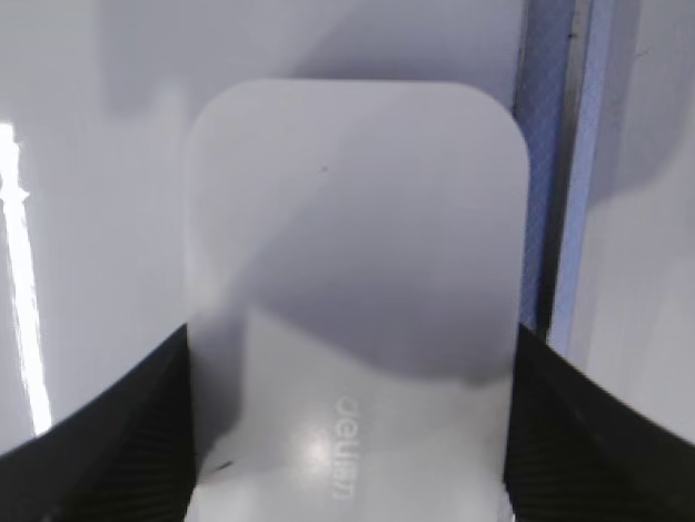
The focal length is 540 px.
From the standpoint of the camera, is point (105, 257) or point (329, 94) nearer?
point (329, 94)

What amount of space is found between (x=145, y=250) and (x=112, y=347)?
3.0 centimetres

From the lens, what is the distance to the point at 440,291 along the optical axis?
0.098 metres

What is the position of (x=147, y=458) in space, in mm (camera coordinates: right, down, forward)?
(-30, 30, 85)

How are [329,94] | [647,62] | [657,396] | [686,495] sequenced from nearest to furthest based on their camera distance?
[686,495] < [329,94] < [647,62] < [657,396]

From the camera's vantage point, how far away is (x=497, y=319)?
99 millimetres

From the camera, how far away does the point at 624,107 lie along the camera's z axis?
131mm

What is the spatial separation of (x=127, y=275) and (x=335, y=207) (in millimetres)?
77

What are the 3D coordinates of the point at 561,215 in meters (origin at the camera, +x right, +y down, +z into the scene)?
(0.054, -0.012, 0.137)

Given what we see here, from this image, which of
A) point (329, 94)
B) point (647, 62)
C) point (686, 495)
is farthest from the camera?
point (647, 62)

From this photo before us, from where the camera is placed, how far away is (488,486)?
4.19 inches

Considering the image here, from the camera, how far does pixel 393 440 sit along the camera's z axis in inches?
4.13

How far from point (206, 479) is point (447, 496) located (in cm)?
4.7

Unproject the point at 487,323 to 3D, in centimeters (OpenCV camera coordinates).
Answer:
(2.5, 1.1, 9.9)

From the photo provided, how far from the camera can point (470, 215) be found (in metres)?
0.095

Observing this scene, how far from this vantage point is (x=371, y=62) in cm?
12.5

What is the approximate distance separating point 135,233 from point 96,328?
0.030 meters

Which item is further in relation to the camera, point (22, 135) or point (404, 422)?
point (22, 135)

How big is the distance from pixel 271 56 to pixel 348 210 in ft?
0.175

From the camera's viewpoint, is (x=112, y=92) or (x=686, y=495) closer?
(x=686, y=495)

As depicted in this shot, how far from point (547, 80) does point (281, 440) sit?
0.324 feet

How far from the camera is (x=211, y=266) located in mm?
98

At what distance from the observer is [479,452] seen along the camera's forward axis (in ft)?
0.344
